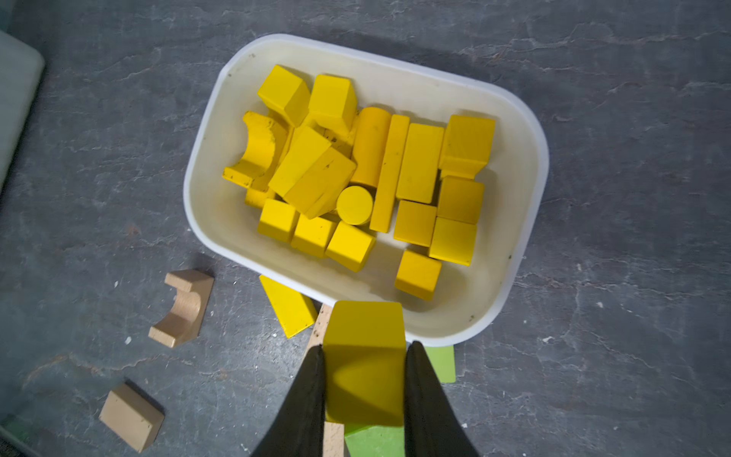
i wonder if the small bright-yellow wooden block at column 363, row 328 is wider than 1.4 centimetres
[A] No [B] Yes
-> B
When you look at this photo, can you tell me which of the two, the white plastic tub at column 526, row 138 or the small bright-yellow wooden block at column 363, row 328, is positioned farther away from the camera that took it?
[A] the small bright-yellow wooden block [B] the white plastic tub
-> B
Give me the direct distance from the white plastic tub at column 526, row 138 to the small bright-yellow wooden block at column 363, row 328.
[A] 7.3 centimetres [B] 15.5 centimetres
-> B
